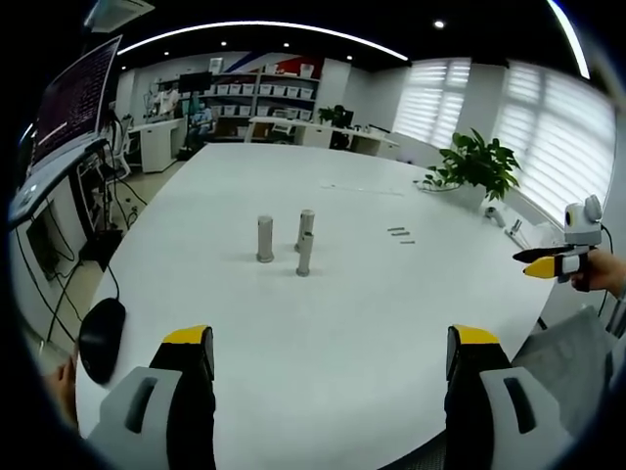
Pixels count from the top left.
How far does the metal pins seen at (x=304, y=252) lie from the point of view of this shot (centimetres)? 25.6 centimetres
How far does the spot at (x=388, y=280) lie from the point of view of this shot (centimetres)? 30.1 centimetres
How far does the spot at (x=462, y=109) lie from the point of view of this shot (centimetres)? 213.7 centimetres
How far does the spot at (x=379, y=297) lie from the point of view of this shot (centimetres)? 27.0 centimetres
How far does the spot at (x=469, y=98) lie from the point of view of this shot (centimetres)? 196.5 centimetres
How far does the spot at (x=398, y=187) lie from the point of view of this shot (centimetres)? 72.9 centimetres
